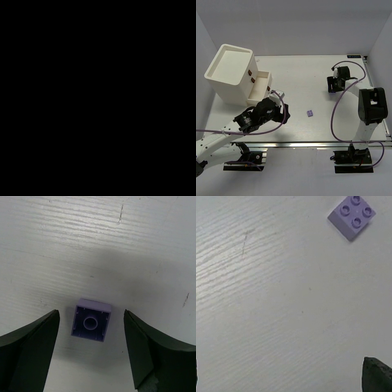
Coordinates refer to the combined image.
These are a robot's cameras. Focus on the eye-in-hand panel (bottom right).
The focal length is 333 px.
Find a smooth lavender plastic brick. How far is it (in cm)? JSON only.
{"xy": [352, 214], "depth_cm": 31.7}
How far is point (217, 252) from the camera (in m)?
0.30
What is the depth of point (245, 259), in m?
0.31
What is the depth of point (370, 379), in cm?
13.2
